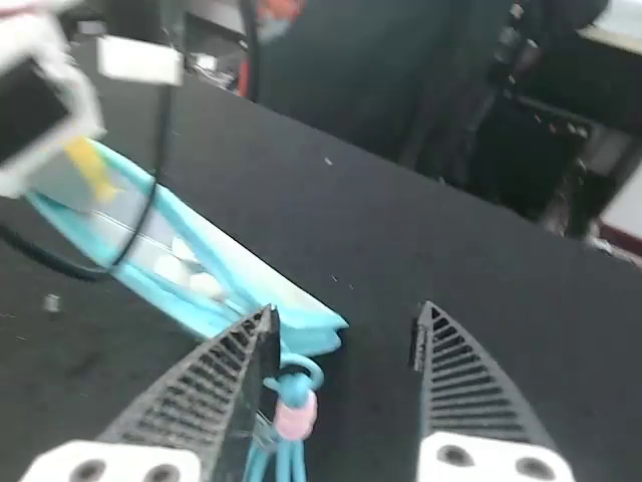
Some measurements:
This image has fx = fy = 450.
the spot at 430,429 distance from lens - 8.6 centimeters
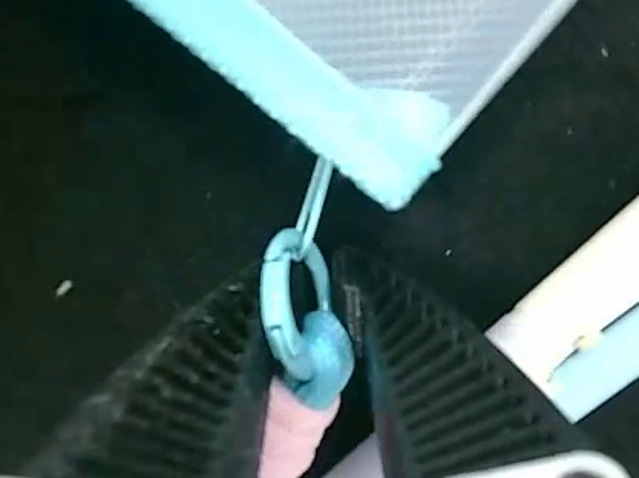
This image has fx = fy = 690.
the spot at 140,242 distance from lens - 13.2 centimeters
